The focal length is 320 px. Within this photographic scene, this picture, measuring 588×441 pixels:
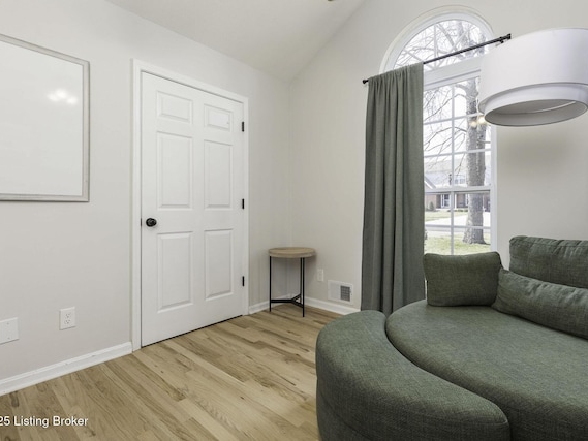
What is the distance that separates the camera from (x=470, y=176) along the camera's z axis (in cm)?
254

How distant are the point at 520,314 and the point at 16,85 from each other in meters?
3.08

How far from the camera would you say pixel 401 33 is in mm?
2801

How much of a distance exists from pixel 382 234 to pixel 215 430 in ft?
6.12

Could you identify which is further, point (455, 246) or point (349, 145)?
point (349, 145)

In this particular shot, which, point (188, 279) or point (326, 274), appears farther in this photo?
point (326, 274)

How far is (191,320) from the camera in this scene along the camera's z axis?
2.78 m

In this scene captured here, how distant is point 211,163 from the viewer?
2911 mm

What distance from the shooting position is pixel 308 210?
11.5 ft

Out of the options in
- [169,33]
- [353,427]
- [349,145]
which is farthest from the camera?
[349,145]

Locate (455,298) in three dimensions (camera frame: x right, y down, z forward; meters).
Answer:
(0.95, 0.46, 1.88)

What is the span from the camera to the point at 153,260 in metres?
2.55

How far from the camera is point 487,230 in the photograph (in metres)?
2.47

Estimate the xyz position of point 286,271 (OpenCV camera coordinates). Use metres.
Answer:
(-0.08, 0.57, 3.62)

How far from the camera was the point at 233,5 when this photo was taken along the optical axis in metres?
2.62

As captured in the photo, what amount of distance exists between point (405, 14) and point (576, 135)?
166cm

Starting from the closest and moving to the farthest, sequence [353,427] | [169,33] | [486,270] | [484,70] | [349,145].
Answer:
1. [353,427]
2. [484,70]
3. [486,270]
4. [169,33]
5. [349,145]

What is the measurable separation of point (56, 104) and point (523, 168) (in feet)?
10.1

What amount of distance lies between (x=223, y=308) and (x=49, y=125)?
6.31ft

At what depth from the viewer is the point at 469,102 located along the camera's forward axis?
255cm

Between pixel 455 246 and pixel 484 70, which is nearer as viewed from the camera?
pixel 484 70

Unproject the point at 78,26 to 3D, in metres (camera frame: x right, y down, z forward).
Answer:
(-1.40, -1.26, 2.14)

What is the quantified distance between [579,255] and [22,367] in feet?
10.4
